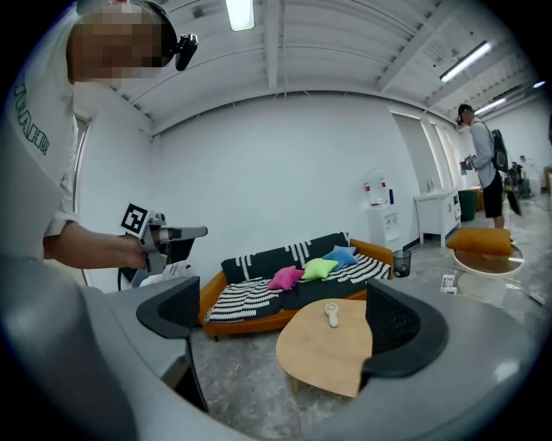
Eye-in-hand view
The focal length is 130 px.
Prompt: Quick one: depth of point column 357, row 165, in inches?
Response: 59.4

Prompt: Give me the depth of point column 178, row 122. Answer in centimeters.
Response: 146.6

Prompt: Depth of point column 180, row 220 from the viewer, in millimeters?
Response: 1471

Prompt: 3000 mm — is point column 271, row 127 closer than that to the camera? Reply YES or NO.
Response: YES

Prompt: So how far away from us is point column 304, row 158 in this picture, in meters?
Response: 1.499

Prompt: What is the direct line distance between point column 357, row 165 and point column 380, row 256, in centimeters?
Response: 120.4

